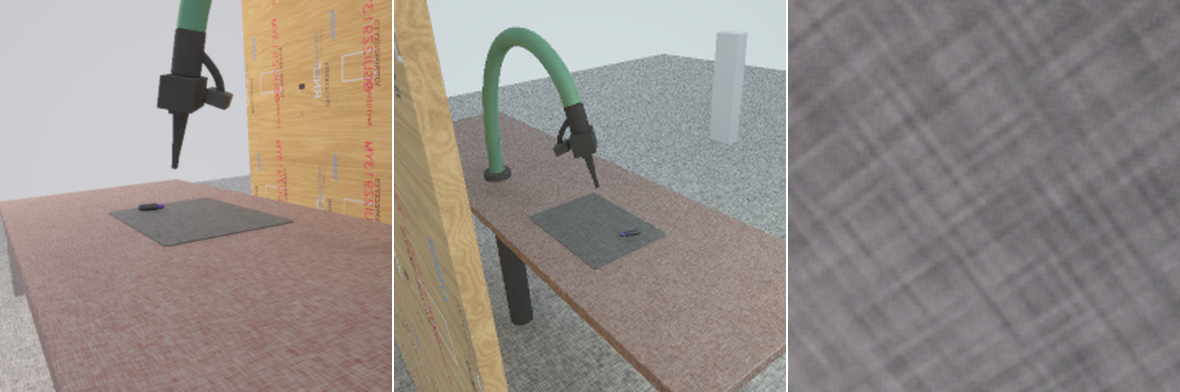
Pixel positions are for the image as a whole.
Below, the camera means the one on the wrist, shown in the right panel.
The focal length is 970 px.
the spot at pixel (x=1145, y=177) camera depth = 19.5 cm
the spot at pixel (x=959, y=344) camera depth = 20.6 cm
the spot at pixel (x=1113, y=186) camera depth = 19.6 cm
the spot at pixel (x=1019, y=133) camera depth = 19.2 cm
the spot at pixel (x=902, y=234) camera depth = 19.8 cm
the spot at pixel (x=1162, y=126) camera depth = 19.2 cm
